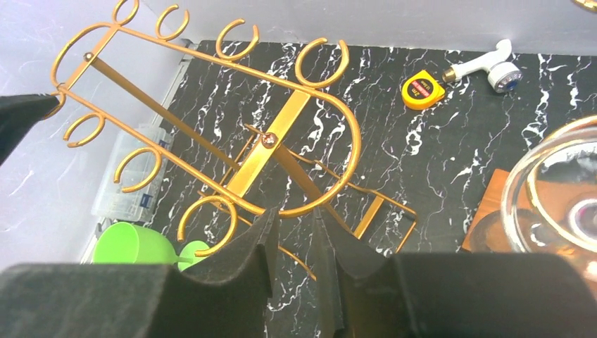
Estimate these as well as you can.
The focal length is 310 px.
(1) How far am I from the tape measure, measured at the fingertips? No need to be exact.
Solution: Around 17 inches.
